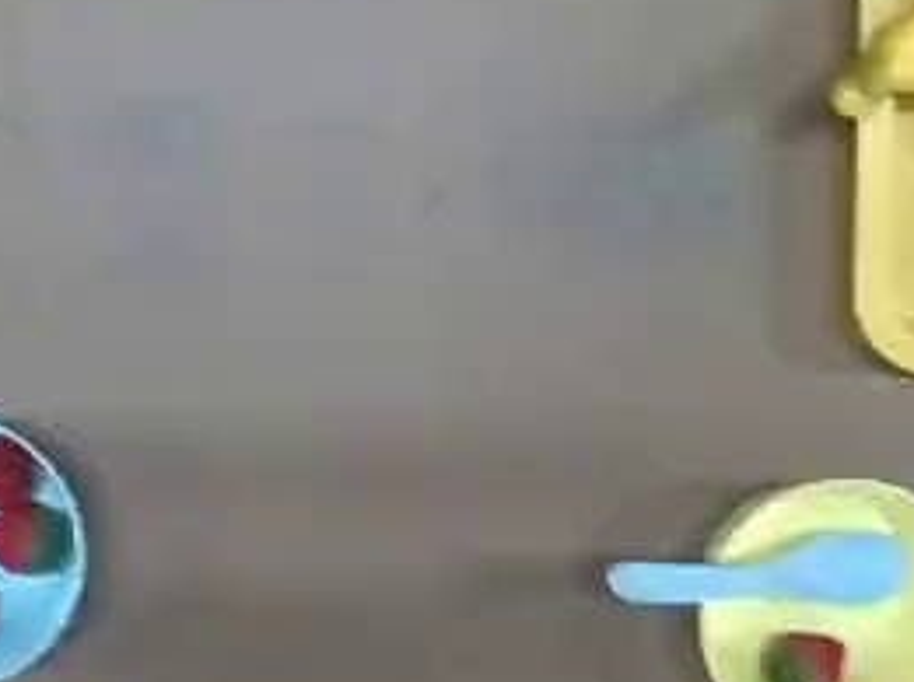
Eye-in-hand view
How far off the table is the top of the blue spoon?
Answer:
6.1 cm.
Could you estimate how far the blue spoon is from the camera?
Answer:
58.4 cm.
